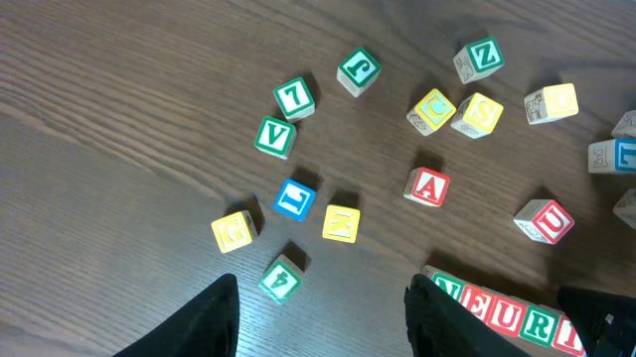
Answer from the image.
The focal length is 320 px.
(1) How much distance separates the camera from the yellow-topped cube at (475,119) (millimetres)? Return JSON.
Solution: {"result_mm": 298}
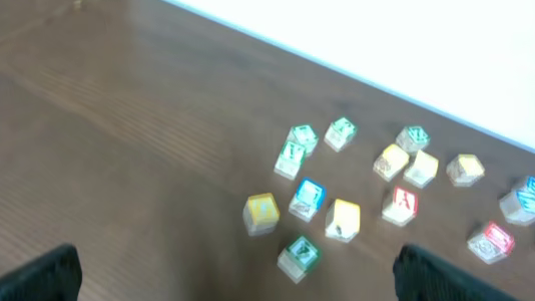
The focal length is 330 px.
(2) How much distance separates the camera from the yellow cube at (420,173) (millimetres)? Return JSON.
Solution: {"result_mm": 447}
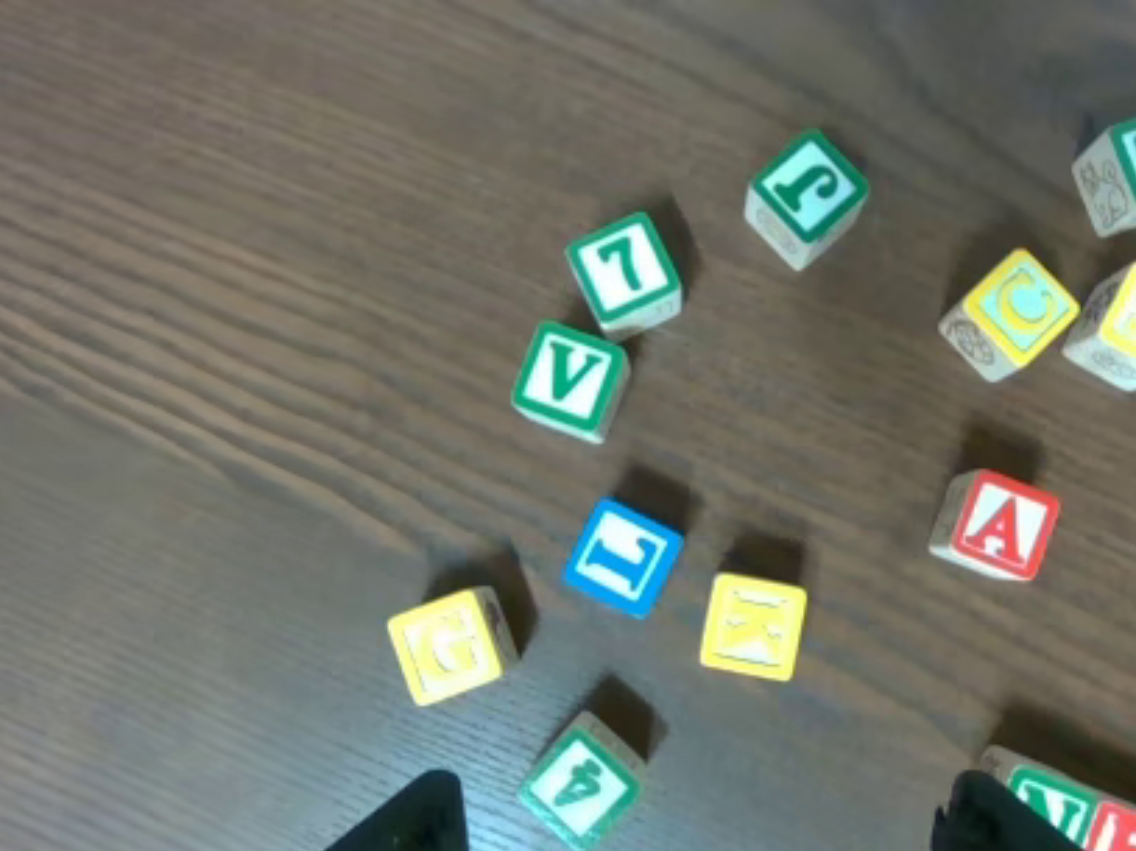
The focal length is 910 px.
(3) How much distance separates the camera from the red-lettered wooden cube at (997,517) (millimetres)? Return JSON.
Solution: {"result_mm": 295}
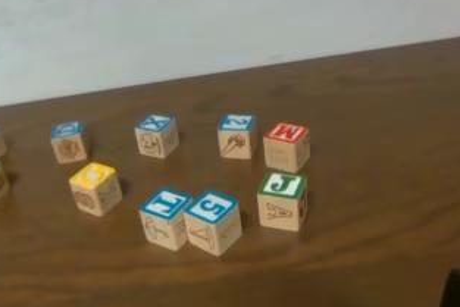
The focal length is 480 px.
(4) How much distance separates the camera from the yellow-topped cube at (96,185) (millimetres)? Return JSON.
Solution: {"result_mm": 385}
